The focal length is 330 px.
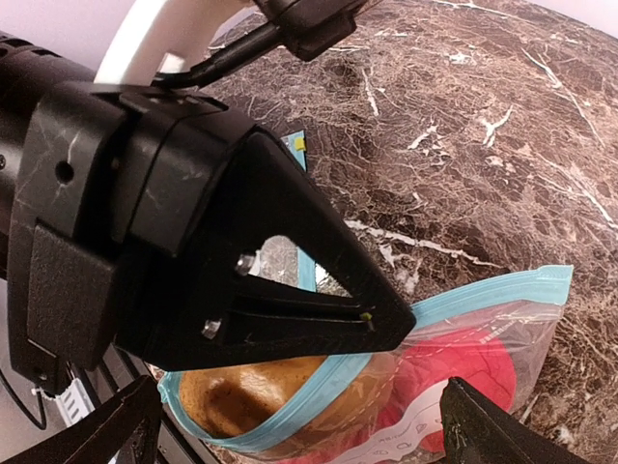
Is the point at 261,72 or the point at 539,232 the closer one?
the point at 539,232

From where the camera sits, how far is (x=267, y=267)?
26.4 cm

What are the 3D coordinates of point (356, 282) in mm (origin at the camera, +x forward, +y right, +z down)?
(88, 15, 13)

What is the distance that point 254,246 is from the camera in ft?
0.233

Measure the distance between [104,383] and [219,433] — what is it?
9.10 inches

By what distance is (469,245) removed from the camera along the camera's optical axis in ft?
0.740

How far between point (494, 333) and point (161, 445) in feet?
0.831

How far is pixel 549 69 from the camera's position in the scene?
0.914ft

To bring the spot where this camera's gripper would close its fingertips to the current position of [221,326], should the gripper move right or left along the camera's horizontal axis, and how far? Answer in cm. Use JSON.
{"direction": "left", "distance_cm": 2.1}

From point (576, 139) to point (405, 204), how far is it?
0.196m

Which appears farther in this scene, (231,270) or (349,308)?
(349,308)

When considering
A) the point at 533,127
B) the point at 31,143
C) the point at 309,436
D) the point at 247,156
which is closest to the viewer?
the point at 31,143

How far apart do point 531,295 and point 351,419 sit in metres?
0.080

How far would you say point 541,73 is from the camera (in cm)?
27.9

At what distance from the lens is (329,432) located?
0.102m

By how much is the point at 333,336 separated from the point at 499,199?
0.696 ft

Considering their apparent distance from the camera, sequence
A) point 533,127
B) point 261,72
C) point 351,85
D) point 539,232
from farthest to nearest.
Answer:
1. point 261,72
2. point 351,85
3. point 533,127
4. point 539,232

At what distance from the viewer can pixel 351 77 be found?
0.347m

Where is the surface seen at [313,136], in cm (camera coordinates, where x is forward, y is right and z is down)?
(31.8, 1.3, -9.5)

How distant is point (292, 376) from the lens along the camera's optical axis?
0.101 meters

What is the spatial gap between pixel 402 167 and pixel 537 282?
0.189 meters

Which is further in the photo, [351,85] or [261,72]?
[261,72]

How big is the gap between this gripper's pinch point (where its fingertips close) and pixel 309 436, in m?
0.019

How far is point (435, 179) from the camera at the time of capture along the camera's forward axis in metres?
0.259

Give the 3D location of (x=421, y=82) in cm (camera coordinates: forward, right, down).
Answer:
(31.6, 13.1, -16.2)

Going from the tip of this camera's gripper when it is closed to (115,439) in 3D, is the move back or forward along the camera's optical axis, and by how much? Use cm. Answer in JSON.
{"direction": "back", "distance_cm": 2.8}

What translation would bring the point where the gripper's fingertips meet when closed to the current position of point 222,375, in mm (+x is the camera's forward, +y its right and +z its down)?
(11, -27, -3)
